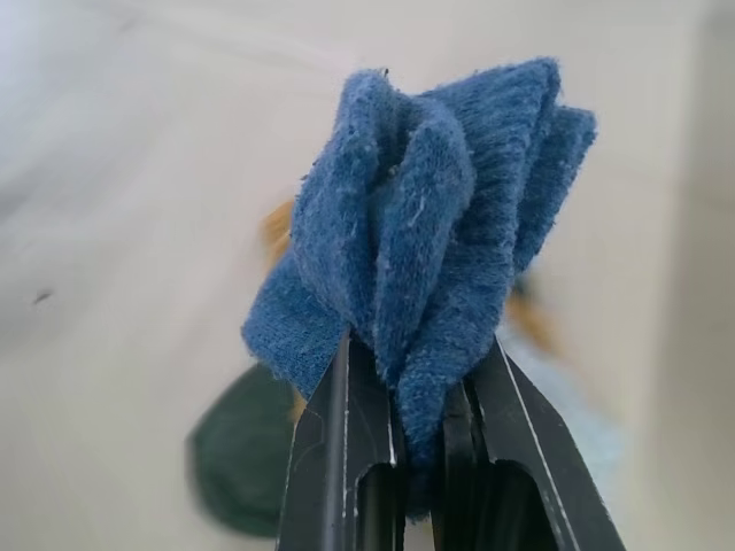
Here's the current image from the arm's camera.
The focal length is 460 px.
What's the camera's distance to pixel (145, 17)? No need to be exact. Relative to the camera, pixel (145, 17) sits at a depth of 15 in.
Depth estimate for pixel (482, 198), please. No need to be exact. Looking through the camera, pixel (482, 198) is about 3 in away.
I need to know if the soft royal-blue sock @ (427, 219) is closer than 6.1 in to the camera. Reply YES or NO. YES
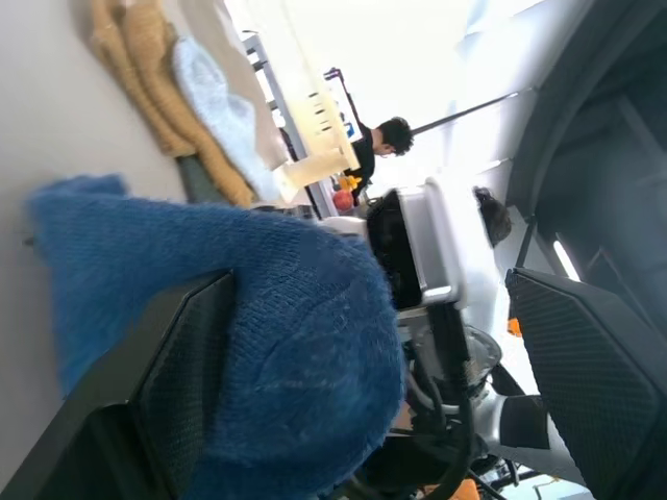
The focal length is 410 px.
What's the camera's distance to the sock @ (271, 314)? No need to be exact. Relative to the camera, the sock @ (271, 314) sits at a depth of 4 in.
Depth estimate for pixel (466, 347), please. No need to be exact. Looking through the camera, pixel (466, 347) is about 5 in away.
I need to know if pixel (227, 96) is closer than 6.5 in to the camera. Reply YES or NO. NO
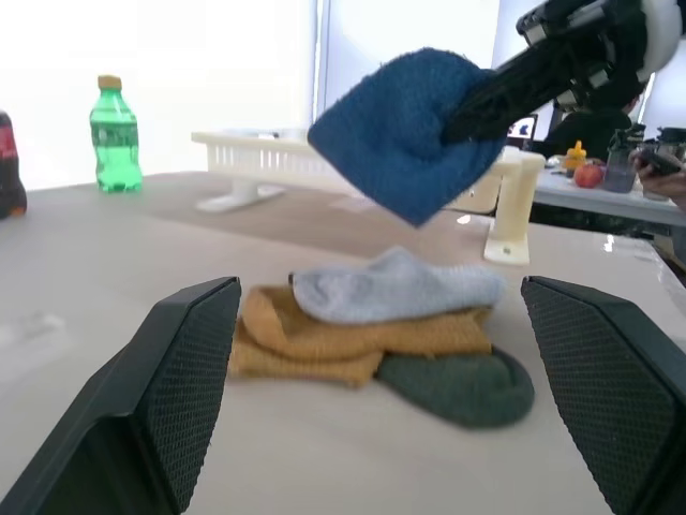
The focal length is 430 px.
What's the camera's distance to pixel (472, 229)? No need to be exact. Relative to the camera, pixel (472, 229) sits at a depth of 22 in.
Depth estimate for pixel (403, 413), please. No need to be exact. Looking through the camera, pixel (403, 413) is about 8 in away.
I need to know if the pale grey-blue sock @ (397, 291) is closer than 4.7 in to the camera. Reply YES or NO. NO
